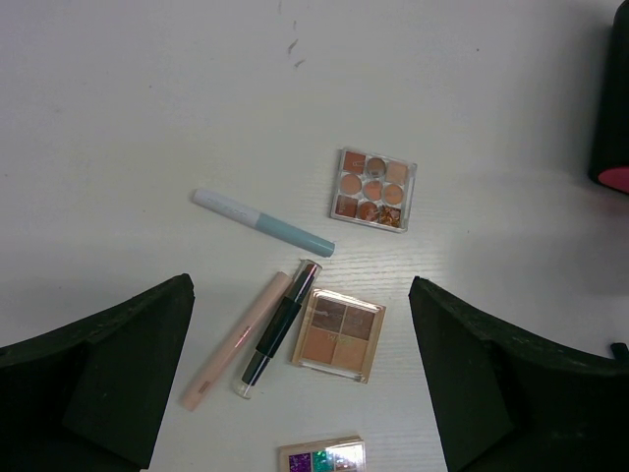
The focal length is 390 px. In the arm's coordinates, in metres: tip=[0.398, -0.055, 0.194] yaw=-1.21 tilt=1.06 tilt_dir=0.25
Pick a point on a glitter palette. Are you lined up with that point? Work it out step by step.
Glitter palette: at (335, 454)
Going straight down, the gripper lands at: (268, 296)
Offset right in the picture ~ 0.057 m
Offset up in the picture ~ -0.132 m
Picture right, in the arm's axes = (cos(yaw), sin(yaw)) = (cos(-1.21), sin(-1.21)) = (0.353, -0.936)
Picture up, in the arm's axes = (-sin(yaw), cos(yaw)) = (0.936, 0.353)
Move = offset right * picture right + offset up * picture up = 0.057 * (0.353, -0.936) + (-0.132) * (0.936, 0.353) = (-0.103, -0.100) m
Goal = tip + move = (0.398, -0.055) + (-0.103, -0.100) = (0.295, -0.155) m
Distance to move = sqrt((-0.103)**2 + (-0.100)**2) = 0.144 m
Lined up (within 0.02 m)? 0.144 >= 0.02, so no
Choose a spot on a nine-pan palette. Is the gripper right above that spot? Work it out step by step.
Nine-pan palette: at (374, 182)
Going straight down, the gripper lands at: (268, 296)
Offset right in the picture ~ 0.094 m
Offset up in the picture ~ 0.100 m
Picture right, in the arm's axes = (cos(yaw), sin(yaw)) = (cos(-1.21), sin(-1.21)) = (0.353, -0.936)
Picture up, in the arm's axes = (-sin(yaw), cos(yaw)) = (0.936, 0.353)
Move = offset right * picture right + offset up * picture up = 0.094 * (0.353, -0.936) + 0.100 * (0.936, 0.353) = (0.127, -0.053) m
Goal = tip + move = (0.398, -0.055) + (0.127, -0.053) = (0.525, -0.108) m
Distance to move = sqrt(0.127**2 + (-0.053)**2) = 0.138 m
Lined up (within 0.02 m)? 0.138 >= 0.02, so no
